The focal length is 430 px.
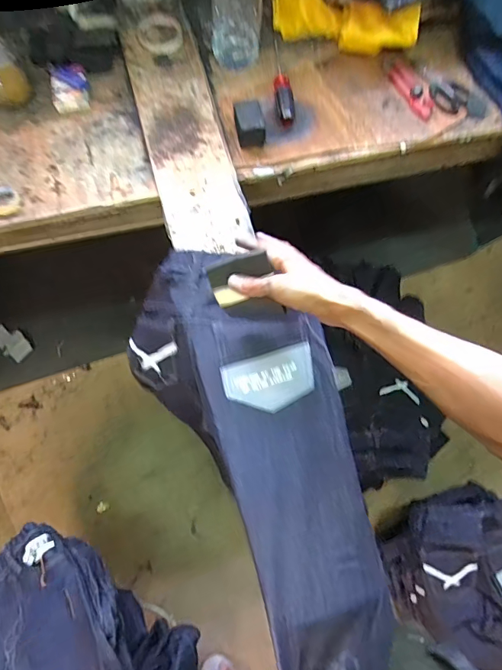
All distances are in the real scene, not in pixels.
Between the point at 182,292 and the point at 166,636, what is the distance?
677 mm

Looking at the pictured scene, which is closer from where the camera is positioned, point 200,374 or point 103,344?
point 200,374

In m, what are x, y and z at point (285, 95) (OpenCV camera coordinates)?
(0.061, -0.420, 0.748)

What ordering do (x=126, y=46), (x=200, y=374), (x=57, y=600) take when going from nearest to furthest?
(x=200, y=374) < (x=57, y=600) < (x=126, y=46)

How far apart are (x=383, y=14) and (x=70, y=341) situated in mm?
1246

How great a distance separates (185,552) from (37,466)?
54.9 cm

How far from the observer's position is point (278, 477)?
0.510 metres

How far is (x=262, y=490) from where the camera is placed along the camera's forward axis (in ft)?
1.657

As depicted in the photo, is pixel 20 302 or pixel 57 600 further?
pixel 20 302

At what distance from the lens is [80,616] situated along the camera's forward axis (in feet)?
2.207

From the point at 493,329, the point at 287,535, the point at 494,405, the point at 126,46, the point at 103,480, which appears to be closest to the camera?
the point at 494,405

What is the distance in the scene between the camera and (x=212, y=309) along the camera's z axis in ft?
1.912

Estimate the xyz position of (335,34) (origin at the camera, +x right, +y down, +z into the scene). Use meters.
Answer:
(0.171, -0.611, 0.866)

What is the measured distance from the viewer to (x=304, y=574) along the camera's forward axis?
474mm

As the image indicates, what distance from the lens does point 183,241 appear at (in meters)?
0.643

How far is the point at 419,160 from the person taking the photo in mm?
811

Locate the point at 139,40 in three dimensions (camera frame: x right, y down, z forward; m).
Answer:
(-0.213, -0.563, 0.807)

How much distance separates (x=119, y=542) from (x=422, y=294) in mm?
1394

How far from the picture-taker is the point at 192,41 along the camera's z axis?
81.6 centimetres

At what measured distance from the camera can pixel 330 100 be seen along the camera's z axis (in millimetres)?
787

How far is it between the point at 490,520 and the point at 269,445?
93.2cm

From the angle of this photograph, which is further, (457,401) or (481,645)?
(481,645)

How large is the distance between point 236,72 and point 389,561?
131.7 centimetres
